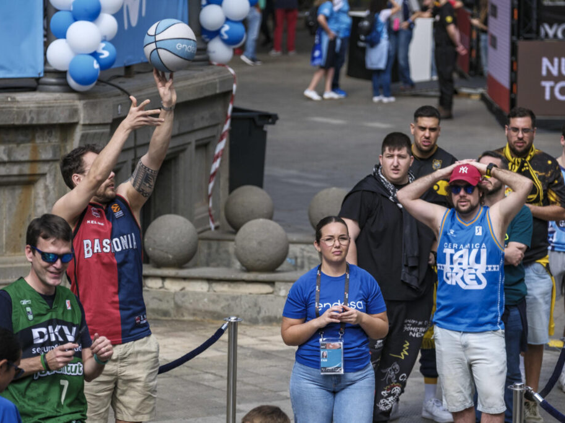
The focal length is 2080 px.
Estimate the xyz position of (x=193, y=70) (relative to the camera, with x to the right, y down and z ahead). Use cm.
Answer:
(-98, -156, 2303)

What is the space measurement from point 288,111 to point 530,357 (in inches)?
1060

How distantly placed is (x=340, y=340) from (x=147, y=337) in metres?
1.09

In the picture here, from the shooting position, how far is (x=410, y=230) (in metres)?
14.0

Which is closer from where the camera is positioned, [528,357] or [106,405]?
[106,405]

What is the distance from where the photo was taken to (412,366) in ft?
47.5

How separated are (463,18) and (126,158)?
116 ft

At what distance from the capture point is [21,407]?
368 inches

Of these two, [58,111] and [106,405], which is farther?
[58,111]

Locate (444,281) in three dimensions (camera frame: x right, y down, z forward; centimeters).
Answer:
(101, 44, 1296)

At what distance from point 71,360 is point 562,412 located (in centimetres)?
709

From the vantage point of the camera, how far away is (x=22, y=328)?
9.34 metres

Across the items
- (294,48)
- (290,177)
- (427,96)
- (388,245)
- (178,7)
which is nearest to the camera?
(388,245)

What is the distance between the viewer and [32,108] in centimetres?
1769

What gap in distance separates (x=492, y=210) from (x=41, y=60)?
638 centimetres

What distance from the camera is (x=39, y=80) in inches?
724

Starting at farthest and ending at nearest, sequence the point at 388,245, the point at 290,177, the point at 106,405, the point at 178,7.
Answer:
the point at 290,177 > the point at 178,7 > the point at 388,245 > the point at 106,405

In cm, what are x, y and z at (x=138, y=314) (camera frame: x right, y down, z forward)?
(-80, 58, 1156)

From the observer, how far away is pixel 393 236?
14.0m

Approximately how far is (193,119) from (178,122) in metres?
0.70

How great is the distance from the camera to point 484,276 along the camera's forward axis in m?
12.8

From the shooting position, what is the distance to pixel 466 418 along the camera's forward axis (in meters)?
13.2

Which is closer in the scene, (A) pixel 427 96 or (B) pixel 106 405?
(B) pixel 106 405
